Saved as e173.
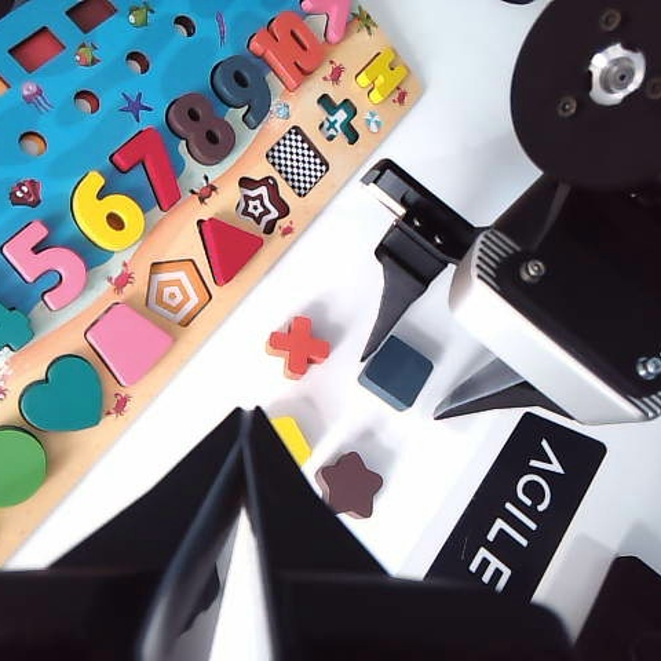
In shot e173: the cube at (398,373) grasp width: 3.0 cm
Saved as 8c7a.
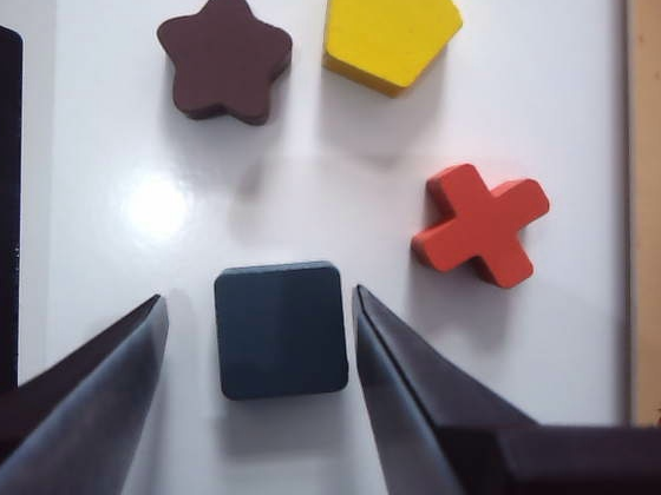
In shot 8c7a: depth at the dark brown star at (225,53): 14.0 cm
